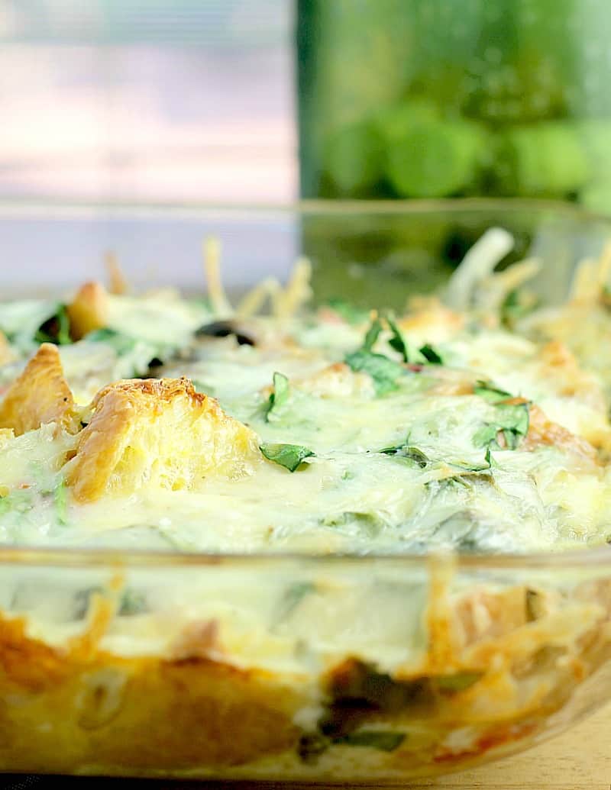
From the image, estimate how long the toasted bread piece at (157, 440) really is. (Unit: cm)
3.5
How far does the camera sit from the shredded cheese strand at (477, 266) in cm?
54.1
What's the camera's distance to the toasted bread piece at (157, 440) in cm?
33.4
